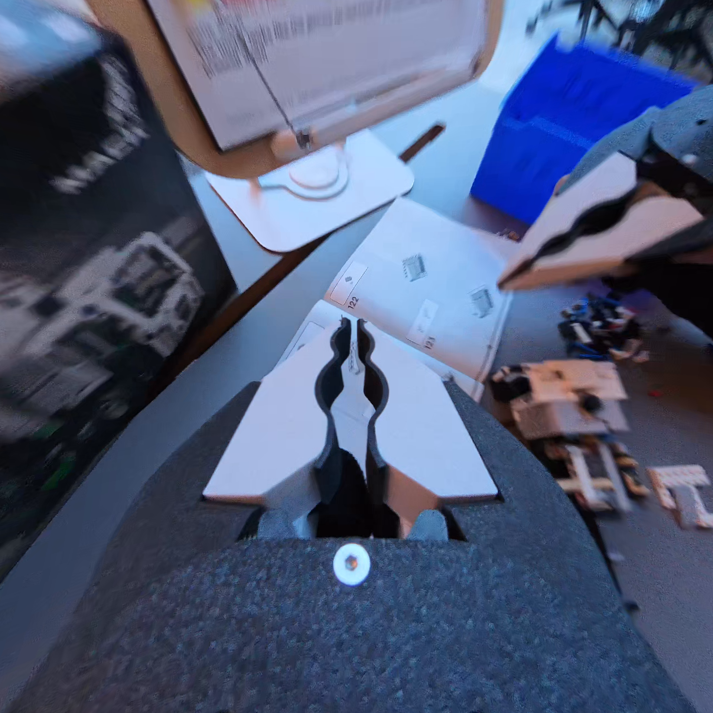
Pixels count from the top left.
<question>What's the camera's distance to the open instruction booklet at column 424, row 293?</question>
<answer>317 mm</answer>
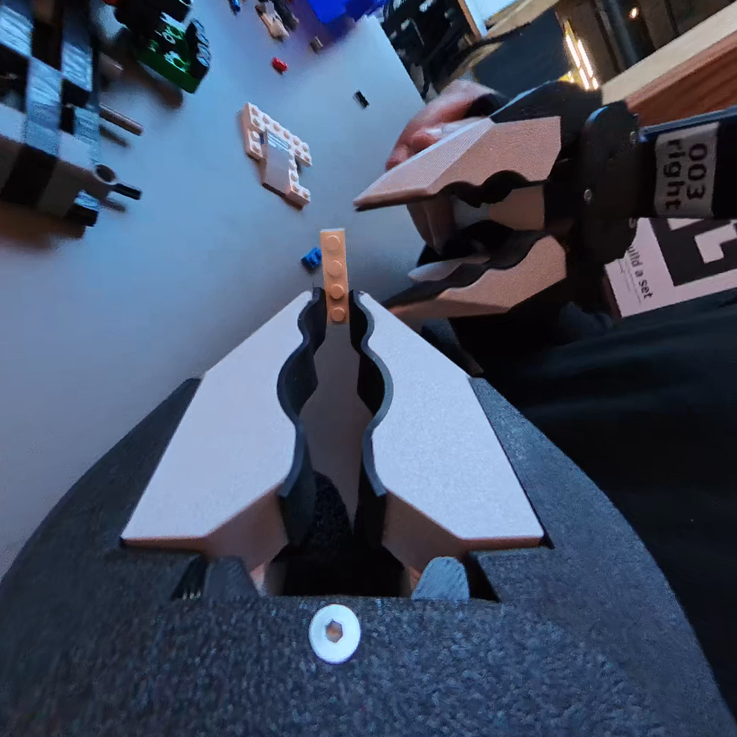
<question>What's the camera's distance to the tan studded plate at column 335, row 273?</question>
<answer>136 mm</answer>
